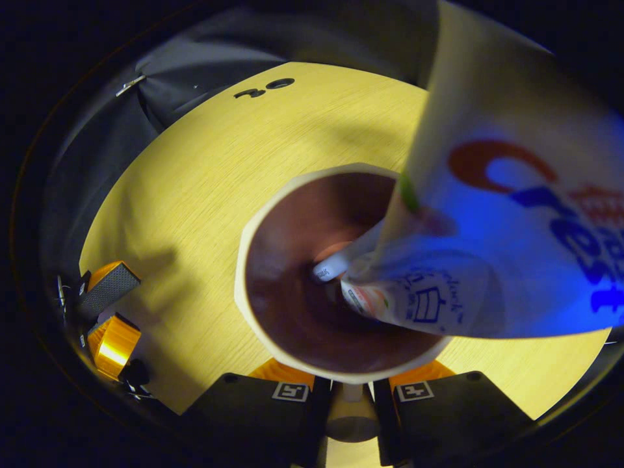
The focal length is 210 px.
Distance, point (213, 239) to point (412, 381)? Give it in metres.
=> about 0.203m
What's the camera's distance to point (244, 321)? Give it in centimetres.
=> about 16.1cm
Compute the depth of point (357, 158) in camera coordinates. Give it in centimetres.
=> about 19.6cm
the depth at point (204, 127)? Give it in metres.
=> about 0.278m
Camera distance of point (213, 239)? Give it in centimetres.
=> about 19.4cm
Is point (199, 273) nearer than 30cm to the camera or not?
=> yes
